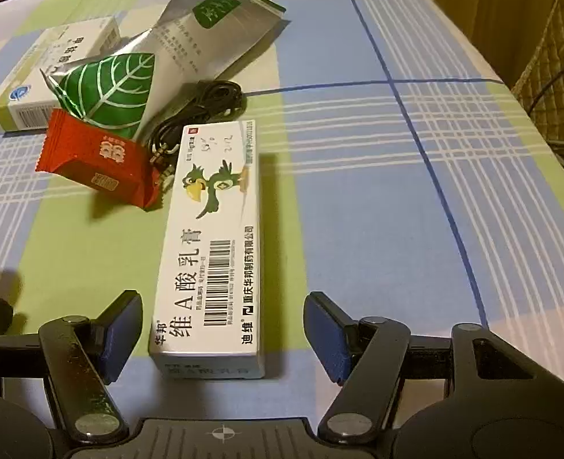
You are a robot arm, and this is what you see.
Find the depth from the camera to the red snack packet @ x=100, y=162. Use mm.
198 millimetres
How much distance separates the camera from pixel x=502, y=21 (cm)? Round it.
71 centimetres
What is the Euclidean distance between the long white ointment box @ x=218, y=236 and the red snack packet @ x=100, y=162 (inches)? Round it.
3 inches
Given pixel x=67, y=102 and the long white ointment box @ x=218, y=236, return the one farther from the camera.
pixel x=67, y=102
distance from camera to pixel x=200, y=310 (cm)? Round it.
15 centimetres
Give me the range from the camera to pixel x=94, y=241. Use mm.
205 millimetres
